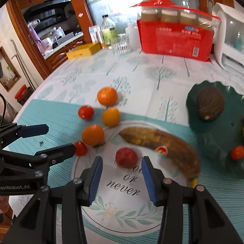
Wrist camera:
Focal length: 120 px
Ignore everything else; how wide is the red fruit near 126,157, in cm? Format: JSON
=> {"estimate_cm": 3.5}
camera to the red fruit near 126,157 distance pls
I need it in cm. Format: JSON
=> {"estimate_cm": 16.0}
